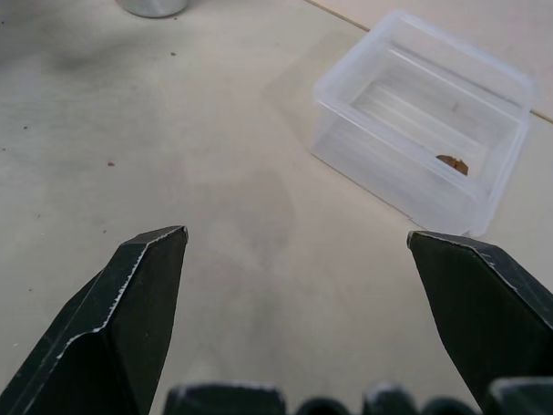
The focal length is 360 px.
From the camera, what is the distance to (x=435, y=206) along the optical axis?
0.671ft

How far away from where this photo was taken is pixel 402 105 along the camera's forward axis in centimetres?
25.0

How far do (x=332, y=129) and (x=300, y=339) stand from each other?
12.5 centimetres

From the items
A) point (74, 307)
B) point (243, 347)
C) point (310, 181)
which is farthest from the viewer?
point (310, 181)

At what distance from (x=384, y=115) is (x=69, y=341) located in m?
0.23

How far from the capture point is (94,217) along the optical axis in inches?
6.82

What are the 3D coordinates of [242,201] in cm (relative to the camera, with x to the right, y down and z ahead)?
(-1.8, -0.3, 19.3)

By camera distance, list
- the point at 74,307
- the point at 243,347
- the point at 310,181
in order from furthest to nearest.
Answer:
1. the point at 310,181
2. the point at 243,347
3. the point at 74,307

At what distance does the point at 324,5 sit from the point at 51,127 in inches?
9.24

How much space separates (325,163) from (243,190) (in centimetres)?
5.3

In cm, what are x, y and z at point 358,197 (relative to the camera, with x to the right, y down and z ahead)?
(4.6, -0.6, 20.6)

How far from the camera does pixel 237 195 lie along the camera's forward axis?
0.637 ft

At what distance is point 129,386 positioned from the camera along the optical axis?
0.06 meters

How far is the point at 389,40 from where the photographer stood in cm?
25.9

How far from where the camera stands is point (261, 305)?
6.39 inches

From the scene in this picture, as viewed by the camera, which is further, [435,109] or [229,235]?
[435,109]

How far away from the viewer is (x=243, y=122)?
0.728 feet

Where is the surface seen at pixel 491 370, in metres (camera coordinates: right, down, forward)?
(0.042, 0.032, 0.070)

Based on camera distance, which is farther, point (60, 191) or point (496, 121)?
point (496, 121)

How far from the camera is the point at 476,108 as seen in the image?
25.4cm

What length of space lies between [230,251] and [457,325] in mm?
114

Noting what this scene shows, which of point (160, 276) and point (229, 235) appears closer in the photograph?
point (160, 276)

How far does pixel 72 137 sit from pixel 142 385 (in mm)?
171
